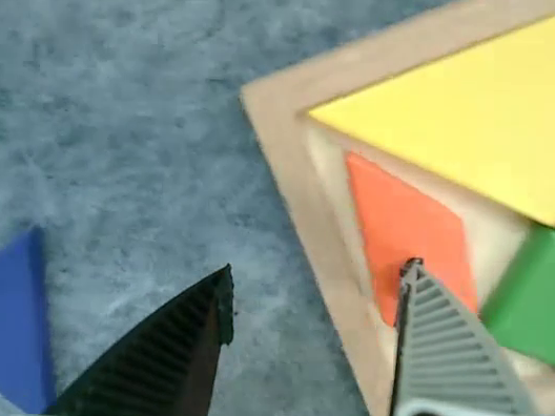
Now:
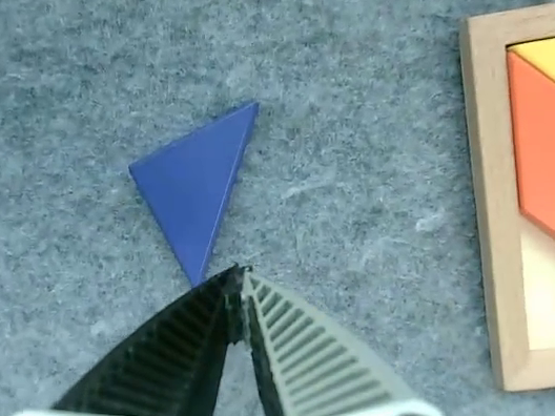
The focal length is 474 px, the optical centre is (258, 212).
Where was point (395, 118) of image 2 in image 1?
[200, 206]
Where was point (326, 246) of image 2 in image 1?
hidden
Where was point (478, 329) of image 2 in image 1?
[354, 397]
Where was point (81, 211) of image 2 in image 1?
out of view
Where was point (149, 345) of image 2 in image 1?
on the gripper
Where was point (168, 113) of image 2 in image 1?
out of view
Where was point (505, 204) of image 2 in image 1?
[342, 288]
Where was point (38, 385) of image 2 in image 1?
out of view
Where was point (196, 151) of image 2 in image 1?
out of view
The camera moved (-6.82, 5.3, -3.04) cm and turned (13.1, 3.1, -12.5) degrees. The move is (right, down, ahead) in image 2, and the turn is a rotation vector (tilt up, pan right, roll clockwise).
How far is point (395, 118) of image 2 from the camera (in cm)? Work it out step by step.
In image 1: (200, 206)
Lens distortion: small
Corrected for the turn = (200, 206) rotated by (-13.1, -3.1, 12.5) degrees = (163, 300)
Disparity in x = 163 - 395 = -232 px
Pixels from centre = 163 - 258 = -95 px
Depth = (focal length × move right - pixels from centre × move ahead) / disparity = (474 × (-6.82) - (-95) × (-3.04)) / (-232) = (-3232.68 - 288.8) / (-232) = -3521.48 / (-232) = 15.2 cm
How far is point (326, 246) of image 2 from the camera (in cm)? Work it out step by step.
In image 1: hidden, so can't triangulate
Depth by eye ≈ 15.9 cm
